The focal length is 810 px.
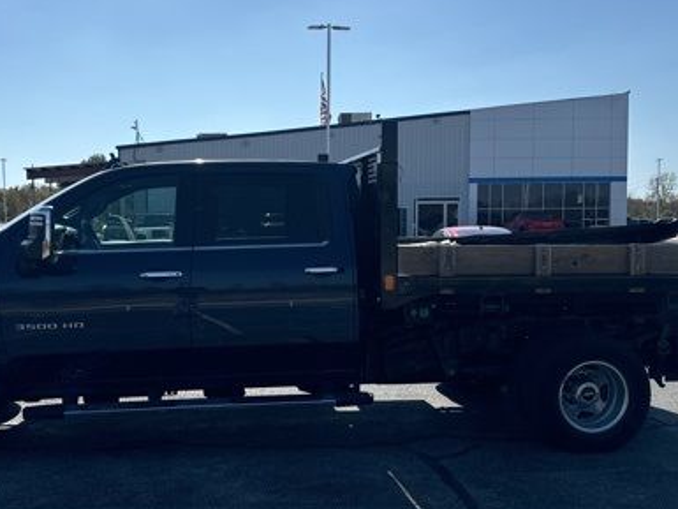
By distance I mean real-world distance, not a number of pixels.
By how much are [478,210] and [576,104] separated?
6.64 meters

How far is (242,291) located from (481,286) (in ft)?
5.72

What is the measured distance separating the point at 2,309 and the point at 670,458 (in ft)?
16.3

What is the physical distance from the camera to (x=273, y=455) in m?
6.07

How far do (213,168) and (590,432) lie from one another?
3455 millimetres

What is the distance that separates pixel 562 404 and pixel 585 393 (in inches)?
9.1

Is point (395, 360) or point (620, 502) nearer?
point (620, 502)

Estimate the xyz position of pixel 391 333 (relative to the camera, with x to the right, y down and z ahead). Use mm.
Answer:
(399, 608, 6234)

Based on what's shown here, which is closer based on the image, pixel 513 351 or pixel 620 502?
pixel 620 502

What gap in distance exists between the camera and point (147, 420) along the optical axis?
280 inches

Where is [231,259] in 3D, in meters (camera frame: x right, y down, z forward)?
(-0.77, 0.04, 5.76)

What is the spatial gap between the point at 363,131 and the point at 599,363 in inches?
1362

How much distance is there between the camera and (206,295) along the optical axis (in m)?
5.70

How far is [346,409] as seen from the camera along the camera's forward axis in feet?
24.9

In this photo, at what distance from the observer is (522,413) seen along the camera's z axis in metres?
6.29

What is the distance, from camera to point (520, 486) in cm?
547

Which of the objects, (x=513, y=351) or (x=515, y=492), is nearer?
(x=515, y=492)

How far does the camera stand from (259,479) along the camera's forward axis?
5.47 meters

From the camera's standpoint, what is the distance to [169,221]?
229 inches

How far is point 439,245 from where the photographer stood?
19.2 ft

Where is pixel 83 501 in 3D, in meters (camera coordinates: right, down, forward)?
(-1.62, 1.57, 4.98)
